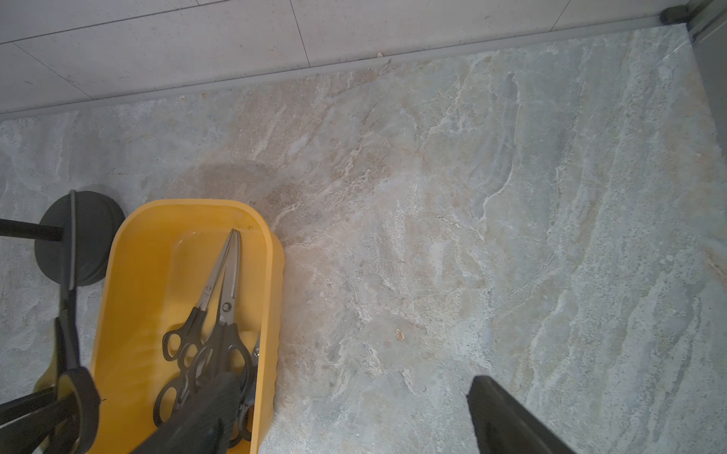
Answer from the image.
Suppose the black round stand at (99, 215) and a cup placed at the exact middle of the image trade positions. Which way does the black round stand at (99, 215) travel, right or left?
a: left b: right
b
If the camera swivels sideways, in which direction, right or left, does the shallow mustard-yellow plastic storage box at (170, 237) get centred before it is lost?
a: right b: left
b
